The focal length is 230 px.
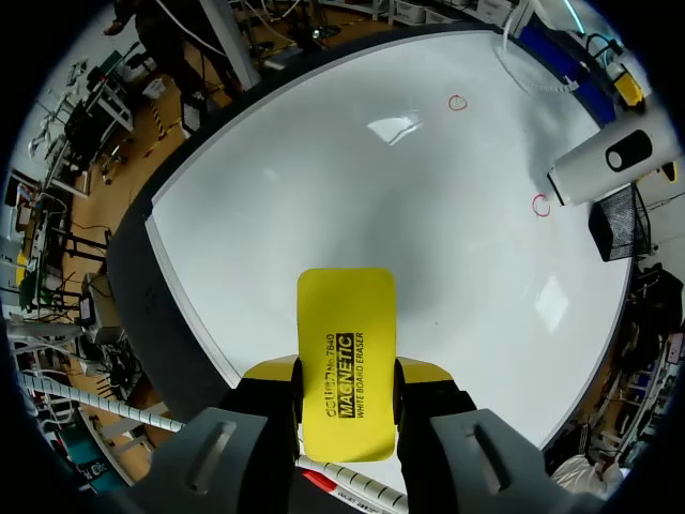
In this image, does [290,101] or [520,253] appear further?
[290,101]

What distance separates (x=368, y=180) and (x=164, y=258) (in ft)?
0.749

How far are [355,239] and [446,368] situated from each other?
134mm

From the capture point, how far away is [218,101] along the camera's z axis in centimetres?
110.6

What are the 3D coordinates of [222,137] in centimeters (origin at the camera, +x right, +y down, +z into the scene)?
(-14.7, -14.6, 20.5)

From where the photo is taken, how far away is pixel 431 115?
19.8 cm

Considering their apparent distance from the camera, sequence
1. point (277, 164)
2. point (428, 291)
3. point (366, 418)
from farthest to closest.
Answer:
1. point (277, 164)
2. point (428, 291)
3. point (366, 418)

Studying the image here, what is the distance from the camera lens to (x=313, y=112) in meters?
0.203

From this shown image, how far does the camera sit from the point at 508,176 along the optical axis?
185 millimetres

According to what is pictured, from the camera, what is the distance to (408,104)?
201 mm

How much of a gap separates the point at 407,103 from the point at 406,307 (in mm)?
217

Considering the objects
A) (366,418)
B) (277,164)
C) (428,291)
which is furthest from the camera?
(277,164)

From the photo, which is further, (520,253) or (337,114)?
(337,114)

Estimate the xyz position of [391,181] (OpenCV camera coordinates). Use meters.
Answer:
(0.038, -0.071, 0.187)

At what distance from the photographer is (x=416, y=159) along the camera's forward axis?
0.190m

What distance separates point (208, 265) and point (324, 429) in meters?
0.173

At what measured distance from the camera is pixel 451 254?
0.577 feet

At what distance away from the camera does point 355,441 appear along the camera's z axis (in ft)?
0.267

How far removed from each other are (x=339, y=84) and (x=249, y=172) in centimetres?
15.4

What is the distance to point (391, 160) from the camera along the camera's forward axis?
190mm

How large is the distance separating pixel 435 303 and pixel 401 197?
9.3cm

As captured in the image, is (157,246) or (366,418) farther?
(157,246)

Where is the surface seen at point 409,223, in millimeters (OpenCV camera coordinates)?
(51, -32, 181)
